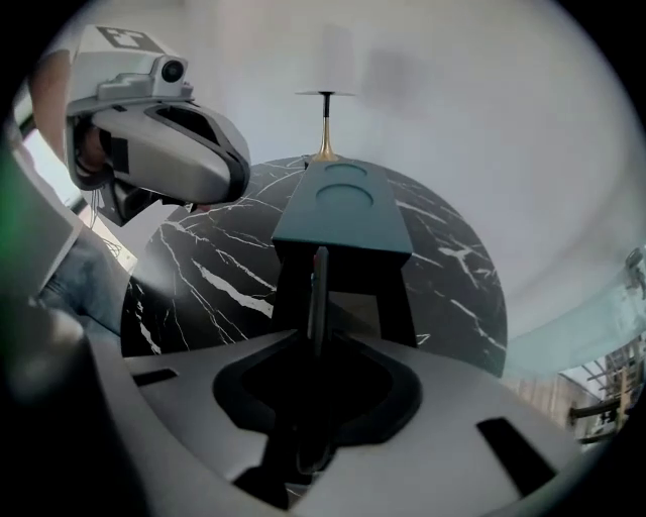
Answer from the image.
I need to know: is pixel (459, 265) over 20 inches from the camera? True or false?
False
So how far away from us is pixel (309, 225) in this picture? Round it.
6 inches
Could you check if pixel (424, 255) is closer to the camera than 4 inches? True or false?
False
Kindly provide the distance between pixel (306, 179) and pixel (189, 292). Round it.
10 inches
How far away does pixel (333, 156) sit from the point where this was shot? Round it.
16 inches
Need to know if pixel (426, 215) is further from the camera than pixel (306, 179). True or false?
True
